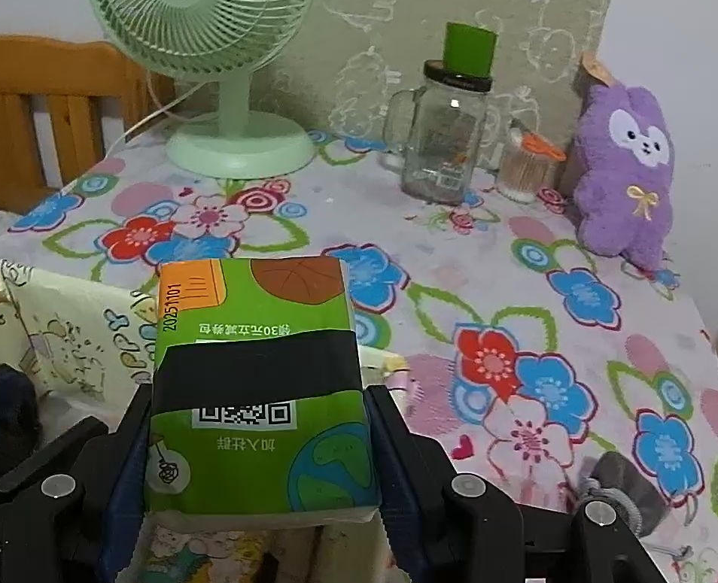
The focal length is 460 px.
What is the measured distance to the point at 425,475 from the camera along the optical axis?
0.086 m

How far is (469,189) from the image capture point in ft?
1.735

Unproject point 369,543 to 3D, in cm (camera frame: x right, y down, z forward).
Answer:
(0.6, 7.2, 11.9)

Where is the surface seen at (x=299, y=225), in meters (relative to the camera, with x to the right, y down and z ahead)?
(-0.052, -0.059, 0.410)

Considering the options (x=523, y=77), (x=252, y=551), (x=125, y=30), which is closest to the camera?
(x=252, y=551)

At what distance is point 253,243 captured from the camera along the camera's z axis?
37.8 cm

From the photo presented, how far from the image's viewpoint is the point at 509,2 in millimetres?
458

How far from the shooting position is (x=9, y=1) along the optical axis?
490mm

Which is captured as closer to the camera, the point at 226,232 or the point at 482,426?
the point at 482,426

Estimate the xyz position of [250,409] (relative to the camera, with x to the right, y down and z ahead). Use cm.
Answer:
(-2.3, 2.7, 9.9)

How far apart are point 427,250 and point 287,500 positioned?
0.342 metres

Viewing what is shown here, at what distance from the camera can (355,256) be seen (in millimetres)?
385

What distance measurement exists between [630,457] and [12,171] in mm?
995

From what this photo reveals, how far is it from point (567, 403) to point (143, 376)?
0.272 m

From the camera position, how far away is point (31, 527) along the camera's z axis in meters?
0.055

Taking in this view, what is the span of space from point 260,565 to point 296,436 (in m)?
0.089

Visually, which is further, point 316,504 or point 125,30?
point 125,30

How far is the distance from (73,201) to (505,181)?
0.481 metres

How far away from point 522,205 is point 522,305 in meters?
0.197

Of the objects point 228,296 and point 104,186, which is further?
point 104,186

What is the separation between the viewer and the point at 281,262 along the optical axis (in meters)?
0.128

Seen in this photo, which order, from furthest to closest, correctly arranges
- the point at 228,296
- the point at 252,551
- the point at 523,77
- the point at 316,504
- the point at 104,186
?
the point at 523,77 → the point at 104,186 → the point at 252,551 → the point at 228,296 → the point at 316,504

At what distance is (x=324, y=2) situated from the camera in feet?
1.622
